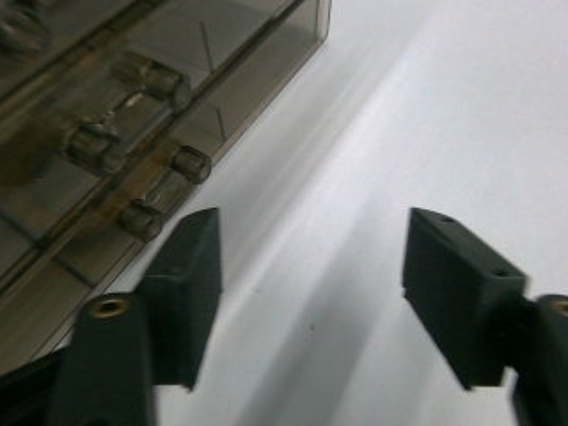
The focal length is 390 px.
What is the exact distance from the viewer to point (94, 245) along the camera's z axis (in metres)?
0.115

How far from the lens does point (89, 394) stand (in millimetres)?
47

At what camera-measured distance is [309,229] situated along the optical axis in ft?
0.467

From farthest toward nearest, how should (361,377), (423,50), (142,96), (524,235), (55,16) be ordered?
(423,50)
(524,235)
(361,377)
(142,96)
(55,16)

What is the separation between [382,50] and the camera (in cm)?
18.9

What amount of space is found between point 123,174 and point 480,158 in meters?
0.136

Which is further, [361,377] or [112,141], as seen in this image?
[361,377]

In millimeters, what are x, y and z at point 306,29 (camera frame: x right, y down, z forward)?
(10, -81, 169)

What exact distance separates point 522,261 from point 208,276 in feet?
0.374

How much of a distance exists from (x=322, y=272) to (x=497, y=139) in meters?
0.097

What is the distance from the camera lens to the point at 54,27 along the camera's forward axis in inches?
2.89

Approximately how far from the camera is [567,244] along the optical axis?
14.0cm

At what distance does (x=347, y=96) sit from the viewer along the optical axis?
17.4 cm

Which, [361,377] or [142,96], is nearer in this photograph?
[142,96]

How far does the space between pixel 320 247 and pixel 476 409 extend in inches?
2.69

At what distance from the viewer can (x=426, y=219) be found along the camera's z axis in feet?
0.298

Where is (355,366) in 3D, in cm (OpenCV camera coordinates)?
(2.2, 4.8, 12.0)
